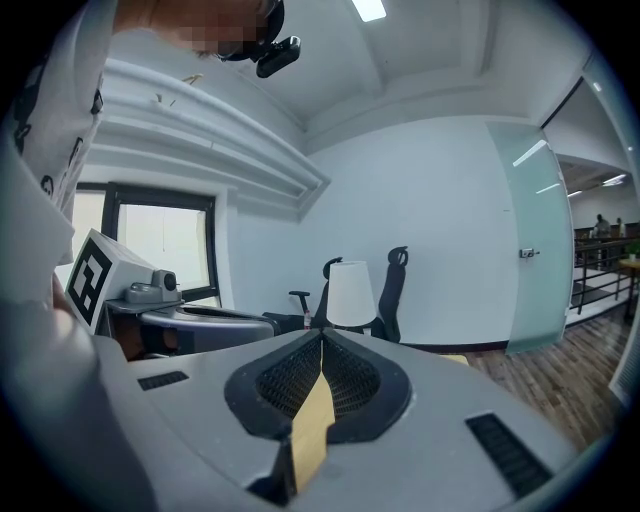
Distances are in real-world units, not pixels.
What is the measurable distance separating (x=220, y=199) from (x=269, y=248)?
668 millimetres

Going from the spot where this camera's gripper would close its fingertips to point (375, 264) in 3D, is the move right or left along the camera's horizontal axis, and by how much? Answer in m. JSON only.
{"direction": "right", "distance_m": 0.562}

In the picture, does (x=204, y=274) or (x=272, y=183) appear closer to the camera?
(x=204, y=274)

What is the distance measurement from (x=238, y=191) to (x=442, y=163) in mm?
1955

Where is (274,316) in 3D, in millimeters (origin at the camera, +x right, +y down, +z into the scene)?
(-362, 476, 1095)

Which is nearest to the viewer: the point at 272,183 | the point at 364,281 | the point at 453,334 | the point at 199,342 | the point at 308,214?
the point at 199,342

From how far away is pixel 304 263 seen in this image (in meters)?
1.955

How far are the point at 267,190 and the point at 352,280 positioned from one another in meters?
1.532

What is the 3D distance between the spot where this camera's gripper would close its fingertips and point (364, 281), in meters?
0.343

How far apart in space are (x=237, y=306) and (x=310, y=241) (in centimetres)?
112.0

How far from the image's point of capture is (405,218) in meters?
1.319

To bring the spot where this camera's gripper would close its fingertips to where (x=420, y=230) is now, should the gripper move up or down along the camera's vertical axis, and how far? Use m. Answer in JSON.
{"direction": "up", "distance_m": 0.283}

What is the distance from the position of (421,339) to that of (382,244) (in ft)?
3.507

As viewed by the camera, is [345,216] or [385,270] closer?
[385,270]

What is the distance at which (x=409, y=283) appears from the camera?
132.1 cm

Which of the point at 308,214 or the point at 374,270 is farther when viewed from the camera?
the point at 308,214

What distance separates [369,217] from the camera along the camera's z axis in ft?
4.918

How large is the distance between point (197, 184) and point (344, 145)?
161.9 cm

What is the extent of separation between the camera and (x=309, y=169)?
1416mm

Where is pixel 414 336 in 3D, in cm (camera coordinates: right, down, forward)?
(95.6, 83.5, 129.5)

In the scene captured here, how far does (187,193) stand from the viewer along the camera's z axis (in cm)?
101.3

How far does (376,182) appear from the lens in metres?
1.434

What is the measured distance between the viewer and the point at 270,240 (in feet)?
5.067

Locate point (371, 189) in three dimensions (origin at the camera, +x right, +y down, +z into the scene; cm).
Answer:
(52.7, -68.9, 146.8)

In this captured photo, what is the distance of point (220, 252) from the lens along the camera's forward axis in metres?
1.165

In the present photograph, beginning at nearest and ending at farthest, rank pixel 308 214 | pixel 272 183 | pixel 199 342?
1. pixel 199 342
2. pixel 272 183
3. pixel 308 214

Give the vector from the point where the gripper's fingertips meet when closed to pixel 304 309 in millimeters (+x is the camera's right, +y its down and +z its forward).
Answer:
(-179, 552, 1511)
